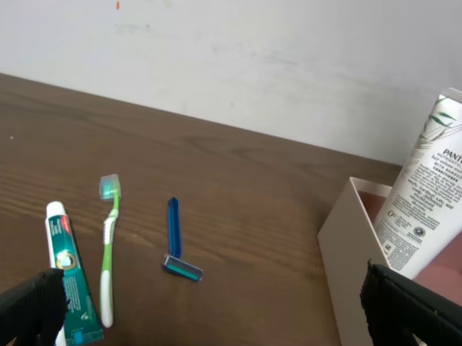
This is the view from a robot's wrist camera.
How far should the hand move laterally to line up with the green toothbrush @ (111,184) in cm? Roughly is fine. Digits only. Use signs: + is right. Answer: -12
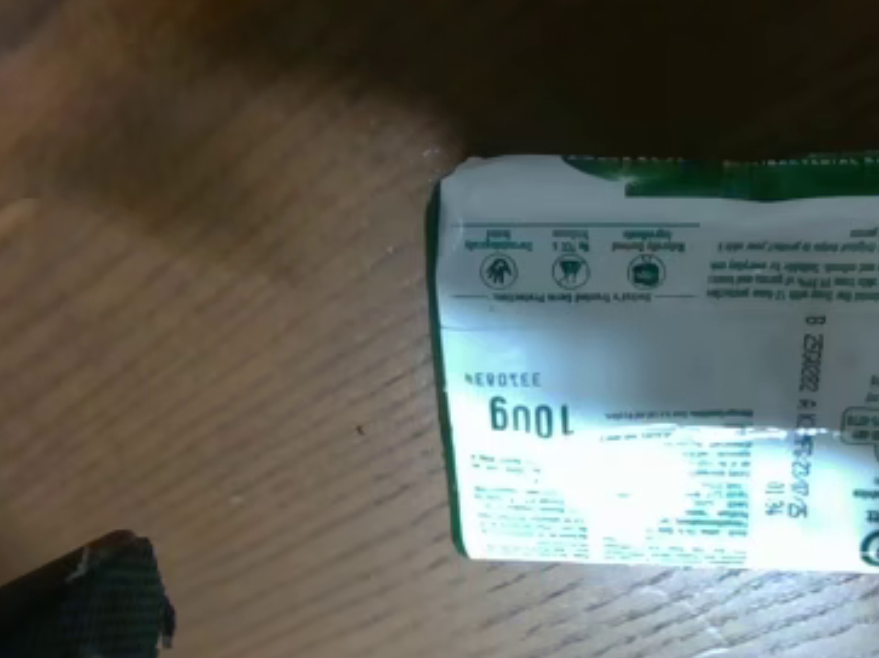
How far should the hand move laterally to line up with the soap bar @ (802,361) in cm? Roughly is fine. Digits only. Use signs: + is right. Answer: 3
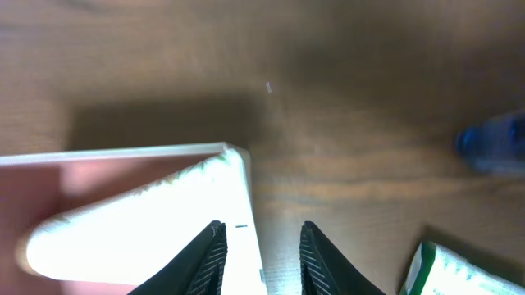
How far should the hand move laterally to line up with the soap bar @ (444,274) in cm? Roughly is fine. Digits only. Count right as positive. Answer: 14
